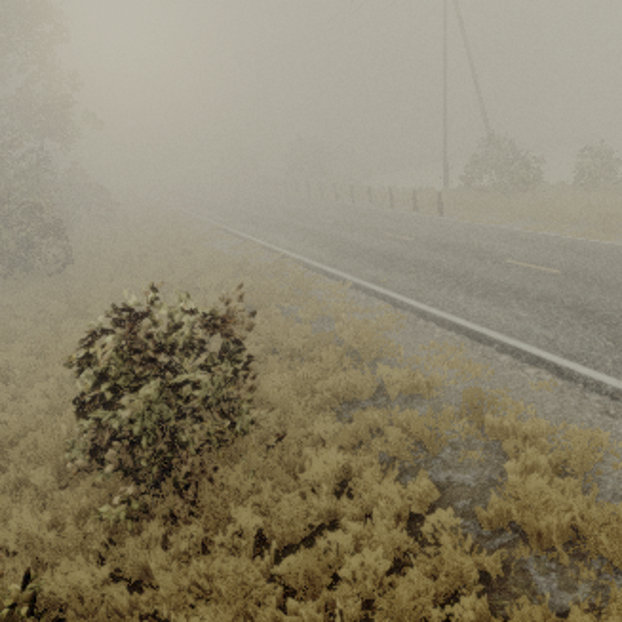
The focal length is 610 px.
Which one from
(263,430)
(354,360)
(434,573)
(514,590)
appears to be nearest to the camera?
(514,590)

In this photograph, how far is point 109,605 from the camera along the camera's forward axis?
578 centimetres

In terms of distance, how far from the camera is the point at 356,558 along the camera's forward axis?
5.41 meters

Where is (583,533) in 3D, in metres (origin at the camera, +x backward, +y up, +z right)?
(-5.56, -2.22, 2.74)

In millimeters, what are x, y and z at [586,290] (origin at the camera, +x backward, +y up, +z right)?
(-12816, 451, 5968)

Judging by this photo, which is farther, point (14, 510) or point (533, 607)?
point (14, 510)

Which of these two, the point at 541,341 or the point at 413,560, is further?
the point at 541,341

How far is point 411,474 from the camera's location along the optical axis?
24.1ft

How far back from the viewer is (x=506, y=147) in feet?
105

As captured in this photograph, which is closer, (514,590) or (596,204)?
(514,590)

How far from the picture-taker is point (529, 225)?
2286 cm

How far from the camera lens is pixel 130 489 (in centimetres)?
697

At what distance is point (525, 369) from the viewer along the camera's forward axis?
9802 mm

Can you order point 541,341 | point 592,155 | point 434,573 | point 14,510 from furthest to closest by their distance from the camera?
point 592,155, point 541,341, point 14,510, point 434,573

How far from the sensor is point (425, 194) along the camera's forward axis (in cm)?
3203

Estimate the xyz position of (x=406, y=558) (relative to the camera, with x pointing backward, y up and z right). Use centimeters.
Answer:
(-590, -255, 98)
